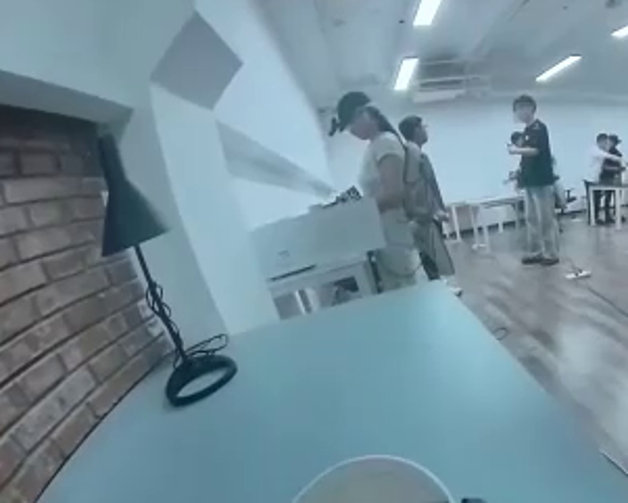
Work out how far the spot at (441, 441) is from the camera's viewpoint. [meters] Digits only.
0.248
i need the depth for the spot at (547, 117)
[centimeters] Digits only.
452.3
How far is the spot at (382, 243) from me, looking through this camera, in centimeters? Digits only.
156.9
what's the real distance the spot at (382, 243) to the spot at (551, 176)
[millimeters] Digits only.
2526
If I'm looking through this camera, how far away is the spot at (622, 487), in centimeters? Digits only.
10.6
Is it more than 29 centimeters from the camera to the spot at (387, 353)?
Yes.
